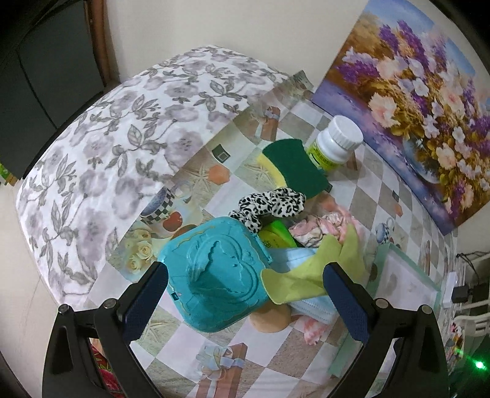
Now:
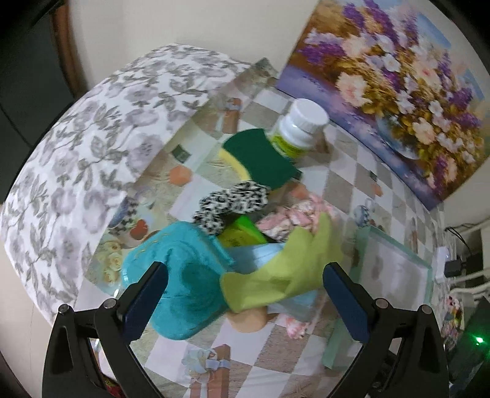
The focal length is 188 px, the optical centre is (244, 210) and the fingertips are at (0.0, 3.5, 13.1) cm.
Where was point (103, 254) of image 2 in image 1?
[131, 241]
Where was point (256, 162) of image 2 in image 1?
[293, 171]
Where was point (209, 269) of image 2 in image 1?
[250, 265]
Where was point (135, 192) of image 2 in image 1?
[173, 185]
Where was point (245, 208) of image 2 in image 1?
[283, 212]
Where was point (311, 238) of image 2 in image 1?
[339, 247]
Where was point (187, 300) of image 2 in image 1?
[226, 293]
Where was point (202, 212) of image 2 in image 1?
[240, 211]
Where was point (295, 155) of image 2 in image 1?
[329, 169]
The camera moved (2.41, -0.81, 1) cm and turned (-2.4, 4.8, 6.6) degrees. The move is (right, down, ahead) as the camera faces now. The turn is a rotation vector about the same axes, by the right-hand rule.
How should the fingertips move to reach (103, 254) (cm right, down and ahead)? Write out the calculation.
Match in image 1: (131, 241)
Lens distortion: too large to triangulate
Estimated depth ≈ 18.2 cm
Right of the camera ≈ -17.6 cm
Down from the camera ≈ 5.5 cm
Offset = (right, down, depth) - fingertips = (-17.6, 5.5, 18.2) - (0.0, 3.5, 13.1) = (-17.6, 2.0, 5.1) cm
Would the fingertips close on that exact spot? no
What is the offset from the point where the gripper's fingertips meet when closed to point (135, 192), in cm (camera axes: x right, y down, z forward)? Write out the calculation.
Match in image 1: (173, 185)
Lens distortion: too large to triangulate
Estimated depth ≈ 21.2 cm
Right of the camera ≈ -13.9 cm
Down from the camera ≈ -2.3 cm
Offset = (right, down, depth) - fingertips = (-13.9, -2.3, 21.2) - (0.0, 3.5, 13.1) = (-13.9, -5.8, 8.1) cm
Would the fingertips close on that exact spot? no
